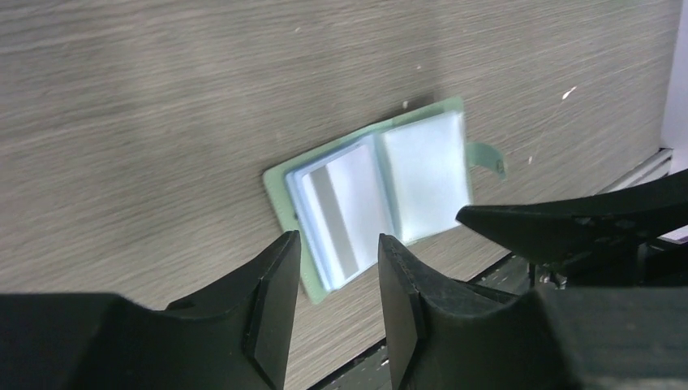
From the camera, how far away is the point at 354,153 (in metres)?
0.23

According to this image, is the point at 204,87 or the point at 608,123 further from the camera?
the point at 608,123

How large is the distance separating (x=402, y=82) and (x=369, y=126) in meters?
0.04

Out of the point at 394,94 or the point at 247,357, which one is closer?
the point at 247,357

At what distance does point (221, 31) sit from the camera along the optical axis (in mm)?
183

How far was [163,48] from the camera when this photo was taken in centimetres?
17.1

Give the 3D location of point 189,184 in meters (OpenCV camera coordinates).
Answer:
(-0.085, -0.006, 0.192)

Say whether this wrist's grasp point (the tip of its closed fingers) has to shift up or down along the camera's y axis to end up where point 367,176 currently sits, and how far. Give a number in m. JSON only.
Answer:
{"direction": "up", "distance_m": 0.032}

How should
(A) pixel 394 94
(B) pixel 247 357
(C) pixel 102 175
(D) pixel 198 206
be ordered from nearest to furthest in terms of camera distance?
(B) pixel 247 357, (C) pixel 102 175, (D) pixel 198 206, (A) pixel 394 94

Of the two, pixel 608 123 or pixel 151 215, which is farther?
pixel 608 123

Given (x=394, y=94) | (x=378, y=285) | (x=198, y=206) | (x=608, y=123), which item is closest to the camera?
(x=198, y=206)

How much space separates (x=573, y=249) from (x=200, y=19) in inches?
9.22

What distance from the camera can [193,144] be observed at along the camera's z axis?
18.8 cm

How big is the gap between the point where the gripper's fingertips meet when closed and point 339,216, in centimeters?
8.9

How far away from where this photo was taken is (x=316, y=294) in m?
0.26

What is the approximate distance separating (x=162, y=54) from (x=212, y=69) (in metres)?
0.02

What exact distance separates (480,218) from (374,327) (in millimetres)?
141

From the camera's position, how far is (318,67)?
0.711ft

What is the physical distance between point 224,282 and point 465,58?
267 millimetres

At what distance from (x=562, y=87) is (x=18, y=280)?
0.46 meters

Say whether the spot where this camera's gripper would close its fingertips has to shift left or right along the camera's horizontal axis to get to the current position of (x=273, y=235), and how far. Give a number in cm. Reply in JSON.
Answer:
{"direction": "left", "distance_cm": 4.2}

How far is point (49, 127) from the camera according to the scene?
15.5 centimetres

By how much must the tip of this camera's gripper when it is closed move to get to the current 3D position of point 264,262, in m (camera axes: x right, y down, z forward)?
(-0.021, 0.002, -0.044)

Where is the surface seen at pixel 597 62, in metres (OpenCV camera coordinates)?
(0.289, -0.151, 0.396)

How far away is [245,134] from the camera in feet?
0.66

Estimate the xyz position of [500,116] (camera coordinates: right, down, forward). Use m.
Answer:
(0.146, -0.073, 0.324)

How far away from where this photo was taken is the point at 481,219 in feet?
0.70
